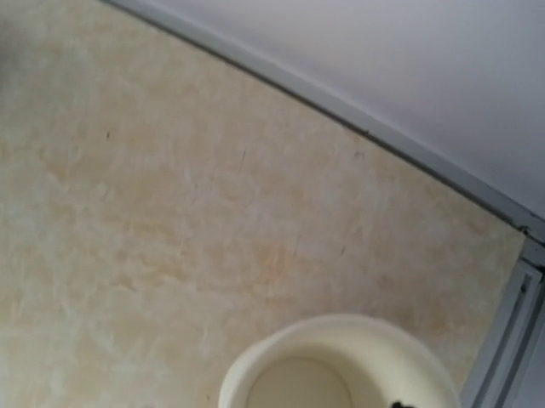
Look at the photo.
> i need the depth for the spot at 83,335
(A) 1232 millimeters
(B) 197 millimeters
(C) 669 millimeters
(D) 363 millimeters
(D)
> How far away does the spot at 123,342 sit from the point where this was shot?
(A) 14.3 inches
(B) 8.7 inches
(A)
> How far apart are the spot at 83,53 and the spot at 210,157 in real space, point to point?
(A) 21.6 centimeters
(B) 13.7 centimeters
(A)
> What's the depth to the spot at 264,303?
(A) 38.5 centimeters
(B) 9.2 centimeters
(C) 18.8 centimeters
(A)
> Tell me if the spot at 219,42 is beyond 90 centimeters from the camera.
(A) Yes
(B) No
(B)
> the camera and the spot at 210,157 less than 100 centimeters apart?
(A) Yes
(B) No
(A)
